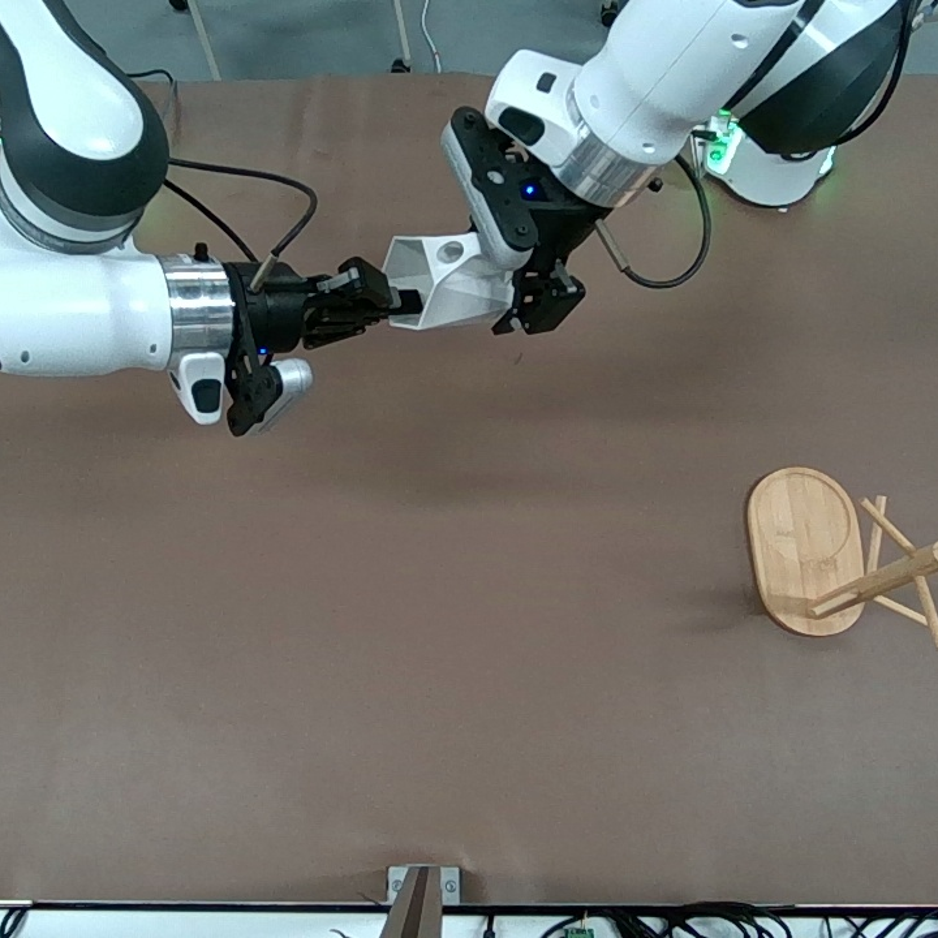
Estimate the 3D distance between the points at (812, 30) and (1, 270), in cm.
54.9
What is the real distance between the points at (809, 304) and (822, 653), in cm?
50.3
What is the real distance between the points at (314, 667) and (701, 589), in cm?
49.9
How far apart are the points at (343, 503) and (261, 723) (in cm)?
29.7
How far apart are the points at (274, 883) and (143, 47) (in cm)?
236.5
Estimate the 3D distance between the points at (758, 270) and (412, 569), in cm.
67.9
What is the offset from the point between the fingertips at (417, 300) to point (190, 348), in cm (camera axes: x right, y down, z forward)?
-17.0, 6.3, -13.6
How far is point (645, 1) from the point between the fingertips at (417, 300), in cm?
32.5
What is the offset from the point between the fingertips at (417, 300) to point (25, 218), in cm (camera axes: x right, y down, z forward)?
-26.2, -1.4, -20.5
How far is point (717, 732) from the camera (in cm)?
101.6
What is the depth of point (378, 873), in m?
0.97
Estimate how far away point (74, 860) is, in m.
0.98
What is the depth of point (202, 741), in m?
1.03
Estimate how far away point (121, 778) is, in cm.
101.4
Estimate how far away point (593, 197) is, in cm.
60.2
